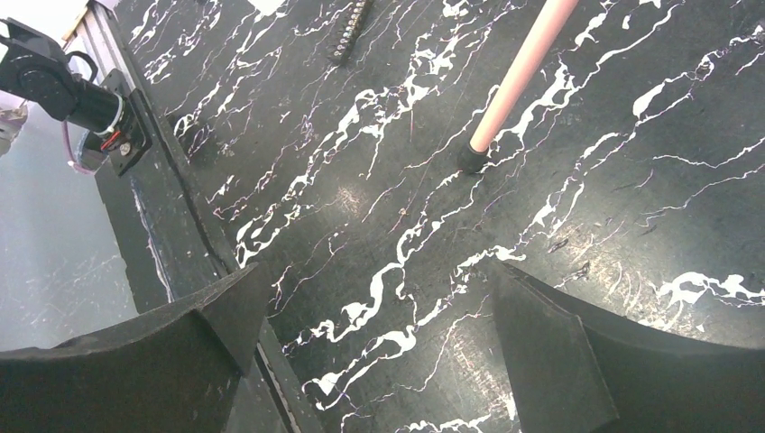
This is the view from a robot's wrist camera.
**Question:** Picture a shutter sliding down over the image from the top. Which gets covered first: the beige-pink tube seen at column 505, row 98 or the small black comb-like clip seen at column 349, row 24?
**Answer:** The small black comb-like clip

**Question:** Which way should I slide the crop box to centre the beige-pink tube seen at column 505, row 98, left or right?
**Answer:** Right

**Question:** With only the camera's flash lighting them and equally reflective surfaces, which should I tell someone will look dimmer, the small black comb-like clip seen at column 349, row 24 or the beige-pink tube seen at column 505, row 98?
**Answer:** The small black comb-like clip

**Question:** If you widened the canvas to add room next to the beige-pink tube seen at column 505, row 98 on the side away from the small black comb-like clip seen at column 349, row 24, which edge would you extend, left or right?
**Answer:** Right

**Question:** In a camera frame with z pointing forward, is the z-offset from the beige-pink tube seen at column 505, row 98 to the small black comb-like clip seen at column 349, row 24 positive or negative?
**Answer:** Positive

